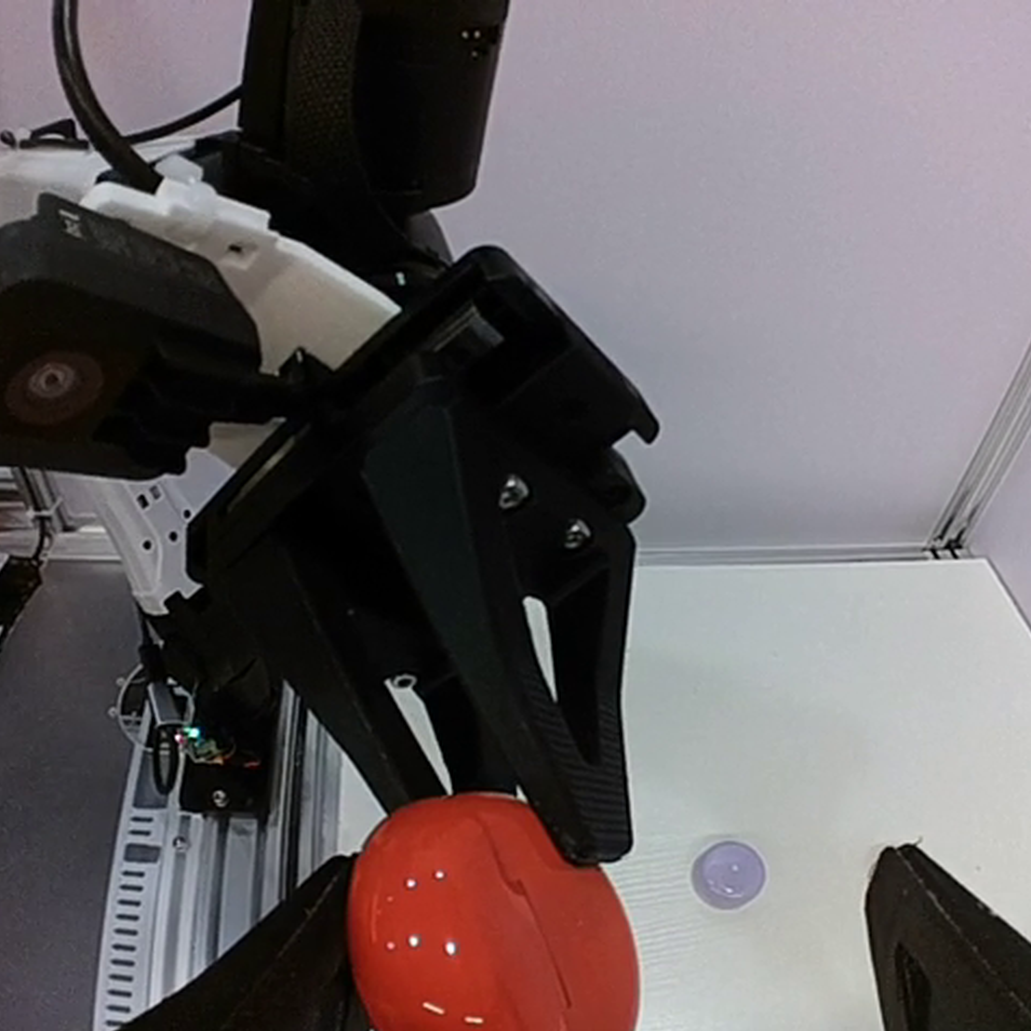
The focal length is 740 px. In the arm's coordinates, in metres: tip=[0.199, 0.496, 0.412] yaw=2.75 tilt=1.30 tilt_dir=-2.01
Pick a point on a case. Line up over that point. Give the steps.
Case: pixel (493, 928)
Spot straight below the gripper: (615, 914)
Gap right in the picture ~ -0.018 m
Gap up in the picture ~ -0.007 m
Picture right, in the arm's axes = (cos(yaw), sin(yaw)) = (cos(2.75), sin(2.75)) = (-0.924, 0.382)
Picture up, in the arm's axes = (-sin(yaw), cos(yaw)) = (-0.382, -0.924)
Move = gap right * picture right + gap up * picture up = -0.018 * (-0.924, 0.382) + (-0.007) * (-0.382, -0.924) = (0.019, 0.000) m
Goal = tip + move = (0.199, 0.496) + (0.019, 0.000) = (0.218, 0.496) m
Length of the move = sqrt(0.019**2 + 0.000**2) = 0.019 m
Lined up before the move (within 0.02 m)? 0.019 < 0.02, so yes
